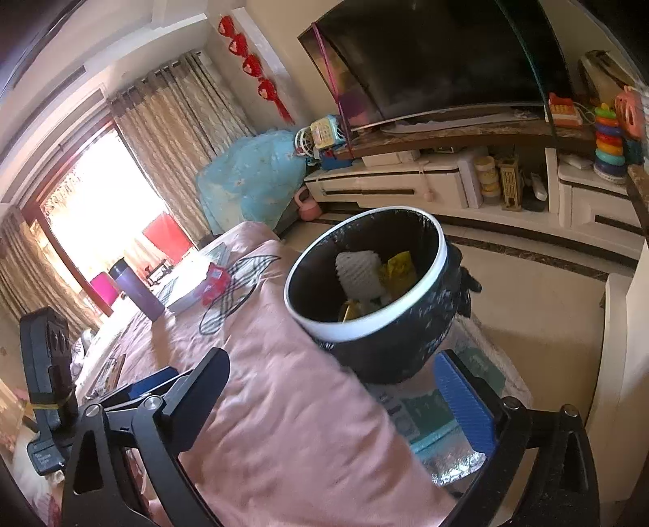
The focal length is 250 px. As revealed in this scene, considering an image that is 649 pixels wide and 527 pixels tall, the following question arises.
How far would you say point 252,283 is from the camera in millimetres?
414

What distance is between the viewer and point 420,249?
1.030 feet

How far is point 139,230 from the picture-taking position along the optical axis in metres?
2.81

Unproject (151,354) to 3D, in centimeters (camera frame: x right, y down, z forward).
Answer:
(-38.1, 16.4, 41.7)

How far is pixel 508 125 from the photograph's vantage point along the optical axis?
1.876 ft

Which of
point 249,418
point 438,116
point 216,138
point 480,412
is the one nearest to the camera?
point 480,412

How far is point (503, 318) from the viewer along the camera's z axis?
2.003ft

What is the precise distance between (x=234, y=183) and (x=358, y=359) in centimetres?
184.0

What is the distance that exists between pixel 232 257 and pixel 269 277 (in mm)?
230

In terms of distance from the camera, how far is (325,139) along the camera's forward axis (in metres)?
1.38

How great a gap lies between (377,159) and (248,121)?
188.1 cm

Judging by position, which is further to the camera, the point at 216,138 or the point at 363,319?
the point at 216,138

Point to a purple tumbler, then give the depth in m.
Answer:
(136, 290), 0.516 m

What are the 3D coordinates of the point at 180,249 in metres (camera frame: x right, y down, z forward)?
(-2.261, -0.428, 3.299)

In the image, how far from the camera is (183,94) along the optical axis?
1.67 m

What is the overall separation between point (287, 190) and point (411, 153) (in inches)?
37.73

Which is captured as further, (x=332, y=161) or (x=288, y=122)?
(x=288, y=122)

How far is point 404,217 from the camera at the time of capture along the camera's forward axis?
31.4cm
